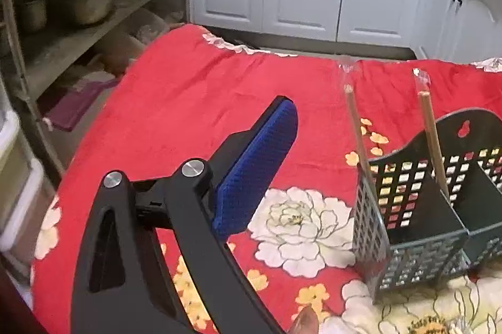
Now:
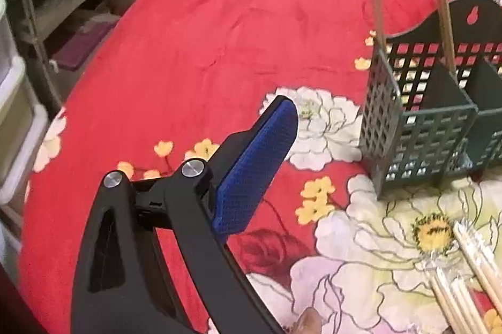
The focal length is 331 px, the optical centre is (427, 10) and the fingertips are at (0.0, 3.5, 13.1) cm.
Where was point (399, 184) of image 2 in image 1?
[394, 289]
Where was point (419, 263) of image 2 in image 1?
out of view
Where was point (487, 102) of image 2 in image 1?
[481, 217]
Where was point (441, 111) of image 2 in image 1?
[431, 239]
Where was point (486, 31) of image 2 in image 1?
[479, 140]
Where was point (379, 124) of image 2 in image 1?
[370, 237]
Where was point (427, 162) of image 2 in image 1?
[421, 272]
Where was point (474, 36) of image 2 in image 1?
[467, 147]
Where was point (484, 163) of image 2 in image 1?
[481, 262]
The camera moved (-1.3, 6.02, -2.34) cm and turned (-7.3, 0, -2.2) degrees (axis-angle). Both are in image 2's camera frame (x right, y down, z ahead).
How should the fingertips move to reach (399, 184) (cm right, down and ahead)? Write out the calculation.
Match in image 1: (394, 289)
Lens distortion: too large to triangulate
Depth by eye ≈ 25.8 cm
Right of the camera ≈ -2.4 cm
Down from the camera ≈ 15.1 cm
Offset = (right, down, depth) − fingertips = (-2.4, 15.1, 25.8) − (0.0, 3.5, 13.1) = (-2.4, 11.6, 12.7) cm
Is that point where the fingertips would close? no
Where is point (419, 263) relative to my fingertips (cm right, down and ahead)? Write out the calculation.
Match in image 1: out of view, so can't triangulate
Depth by eye ≈ 19.8 cm
Right of the camera ≈ -0.6 cm
Down from the camera ≈ 19.3 cm
Offset = (right, down, depth) − fingertips = (-0.6, 19.3, 19.8) − (0.0, 3.5, 13.1) = (-0.6, 15.8, 6.7) cm
Is that point where the fingertips would close? no
